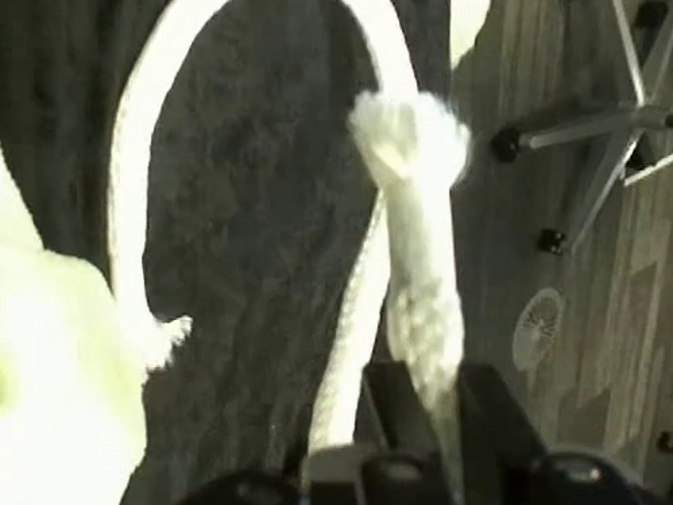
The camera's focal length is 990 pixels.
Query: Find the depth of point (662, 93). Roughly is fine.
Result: Maybe 2.6 m.
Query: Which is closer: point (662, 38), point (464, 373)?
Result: Point (464, 373), I think.
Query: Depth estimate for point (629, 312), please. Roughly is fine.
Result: The depth is 2.9 m.
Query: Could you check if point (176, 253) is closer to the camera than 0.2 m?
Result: no
